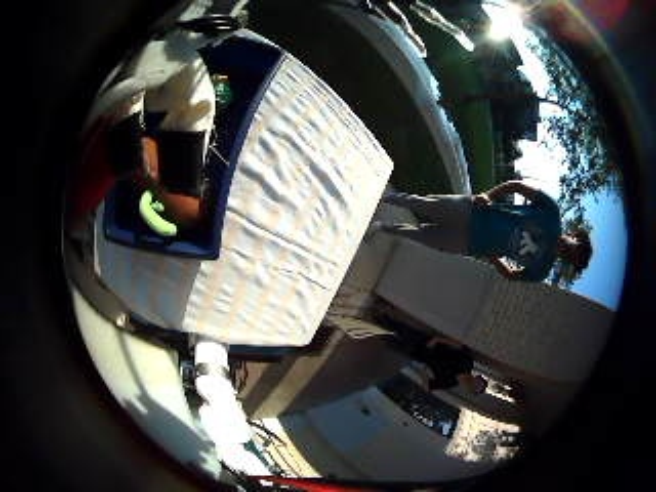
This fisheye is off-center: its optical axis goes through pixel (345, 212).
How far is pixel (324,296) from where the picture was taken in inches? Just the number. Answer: 18
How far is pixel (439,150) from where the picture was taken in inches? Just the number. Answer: 91
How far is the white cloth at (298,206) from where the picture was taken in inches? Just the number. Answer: 14
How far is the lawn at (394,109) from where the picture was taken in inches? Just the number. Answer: 63
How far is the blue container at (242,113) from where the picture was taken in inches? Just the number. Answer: 7
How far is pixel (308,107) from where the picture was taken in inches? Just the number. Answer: 12
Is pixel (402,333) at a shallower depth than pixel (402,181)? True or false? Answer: True
